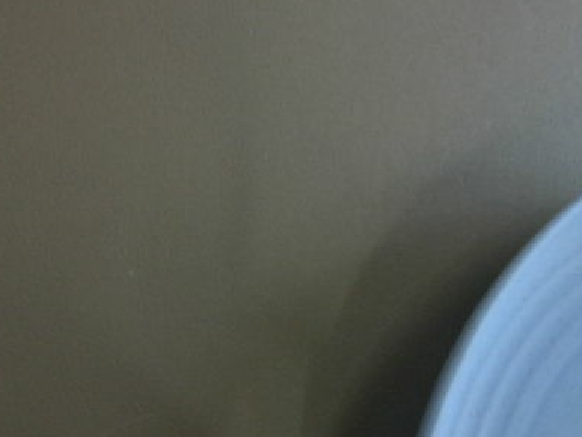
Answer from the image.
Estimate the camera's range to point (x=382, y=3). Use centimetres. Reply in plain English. From where the picture was taken, point (x=382, y=3) is about 19.0 cm away.
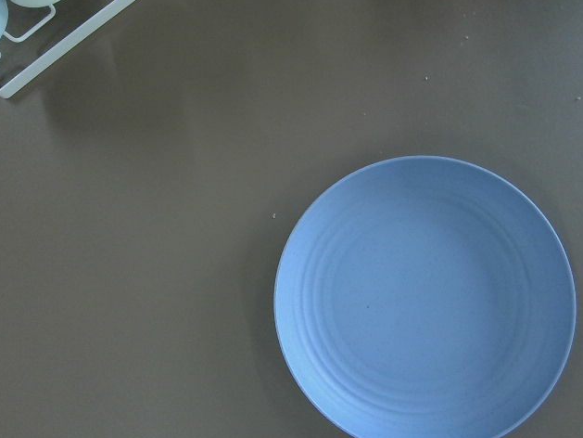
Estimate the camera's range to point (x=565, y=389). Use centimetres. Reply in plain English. From where the picture was taken, point (x=565, y=389) is about 33.5 cm away.
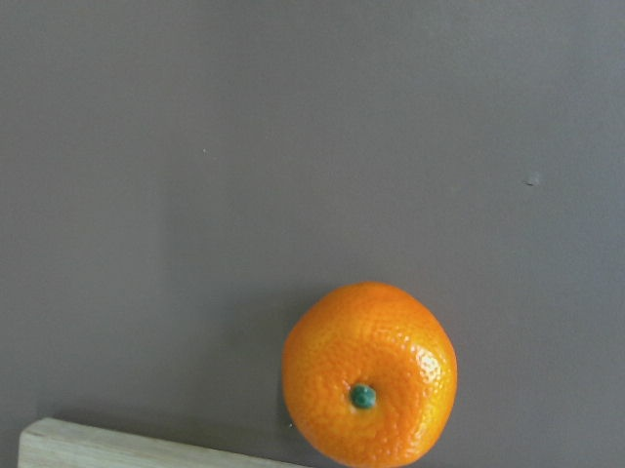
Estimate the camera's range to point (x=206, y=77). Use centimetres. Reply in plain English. From where the picture was taken, point (x=206, y=77) is about 22.7 cm away.
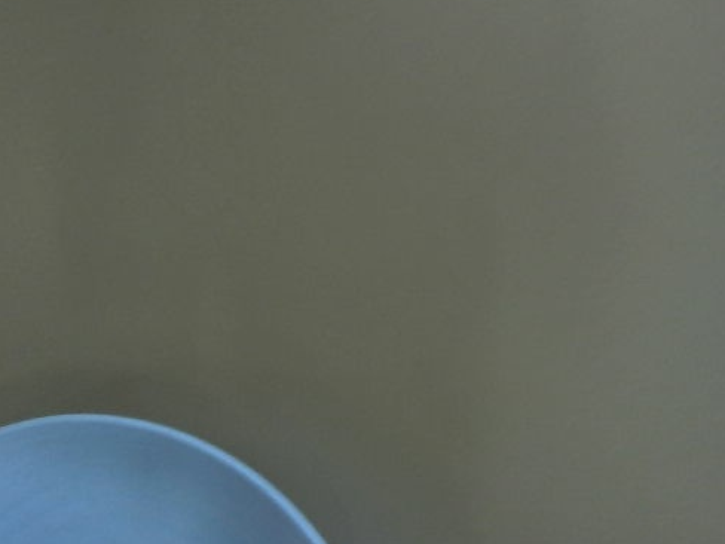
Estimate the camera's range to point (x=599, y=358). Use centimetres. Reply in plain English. From where the picture was taken, point (x=599, y=358) is about 25.5 cm away.
